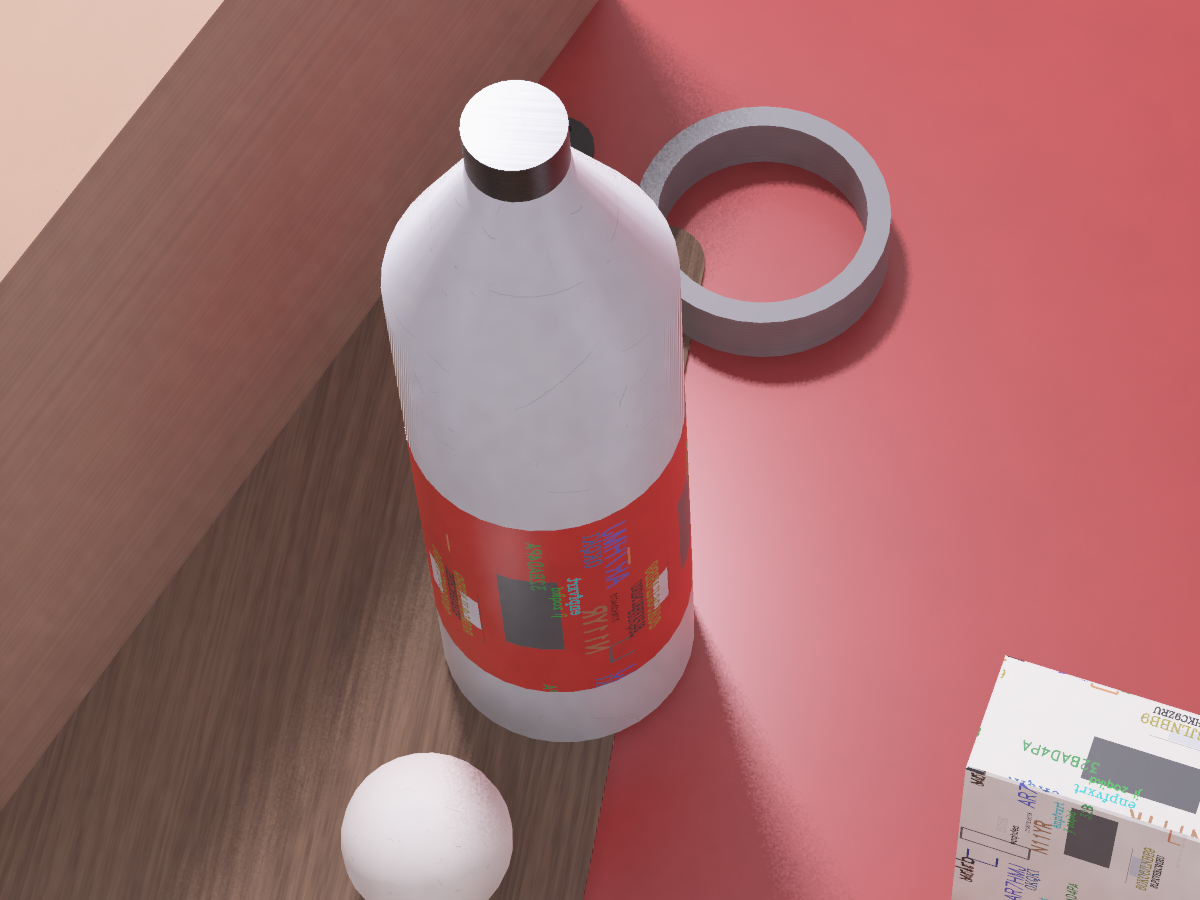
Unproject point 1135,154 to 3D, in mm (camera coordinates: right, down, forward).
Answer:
(199, -110, 1387)

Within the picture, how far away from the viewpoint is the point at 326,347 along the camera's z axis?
1.344 m

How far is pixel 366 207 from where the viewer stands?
1317mm

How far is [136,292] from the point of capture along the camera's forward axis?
1.180 m

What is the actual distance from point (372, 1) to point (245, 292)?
107 mm

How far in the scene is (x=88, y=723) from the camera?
1.288m

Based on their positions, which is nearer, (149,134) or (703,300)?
(149,134)

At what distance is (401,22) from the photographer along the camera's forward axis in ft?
4.162

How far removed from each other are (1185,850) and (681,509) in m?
0.204

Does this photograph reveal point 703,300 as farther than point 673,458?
Yes

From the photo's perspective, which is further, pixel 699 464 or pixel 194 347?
pixel 699 464

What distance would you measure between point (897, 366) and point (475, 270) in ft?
1.069

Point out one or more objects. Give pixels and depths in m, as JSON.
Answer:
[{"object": "bottle", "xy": [546, 423], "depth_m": 1.084}]

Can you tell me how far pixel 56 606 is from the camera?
48.68 inches

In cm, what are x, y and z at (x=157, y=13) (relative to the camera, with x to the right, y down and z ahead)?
(-13.5, -13.3, 113.8)

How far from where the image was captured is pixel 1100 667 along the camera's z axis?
128.5 centimetres

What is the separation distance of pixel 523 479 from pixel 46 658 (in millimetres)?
220

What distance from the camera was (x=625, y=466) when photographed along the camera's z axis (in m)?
1.124
